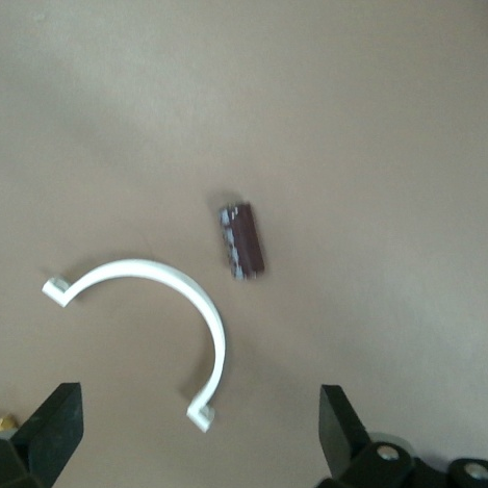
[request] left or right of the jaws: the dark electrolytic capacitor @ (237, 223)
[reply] Right.
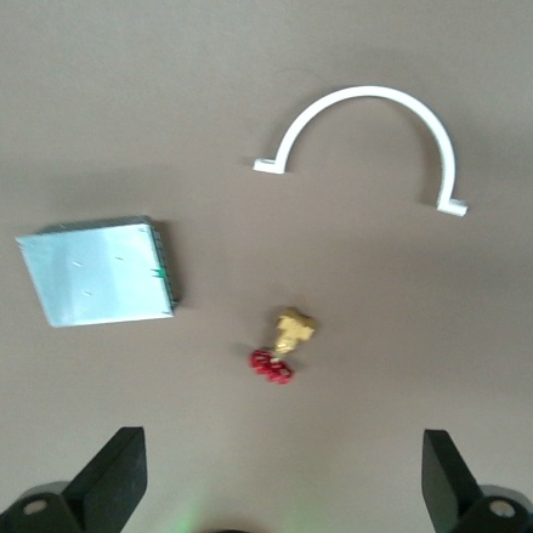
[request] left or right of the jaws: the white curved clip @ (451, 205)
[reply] Right.
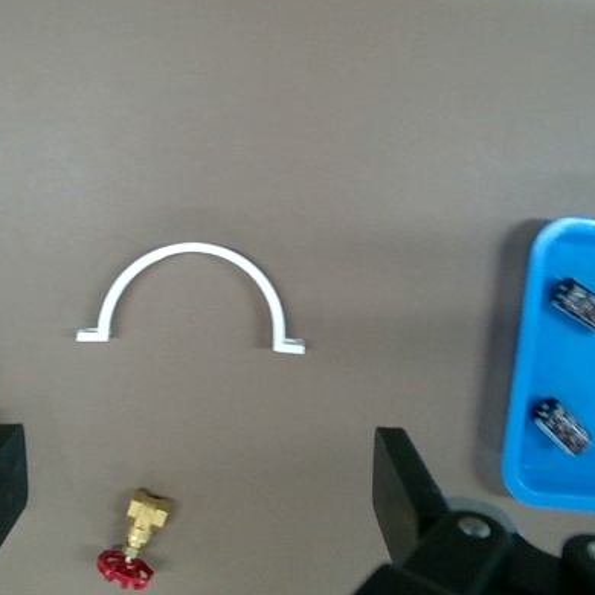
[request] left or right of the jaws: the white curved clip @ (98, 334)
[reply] Left.
